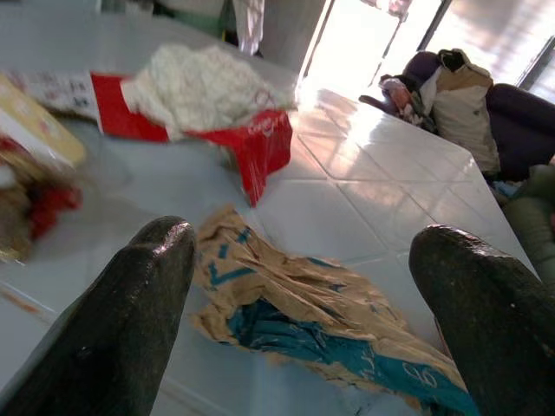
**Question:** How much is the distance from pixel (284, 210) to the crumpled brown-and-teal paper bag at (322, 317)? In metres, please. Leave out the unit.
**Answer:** 0.155

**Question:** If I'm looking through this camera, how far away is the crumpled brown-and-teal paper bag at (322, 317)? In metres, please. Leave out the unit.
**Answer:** 0.136

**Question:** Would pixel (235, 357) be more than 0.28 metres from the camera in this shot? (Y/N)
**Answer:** N.

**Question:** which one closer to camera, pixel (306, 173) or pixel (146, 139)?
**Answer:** pixel (146, 139)

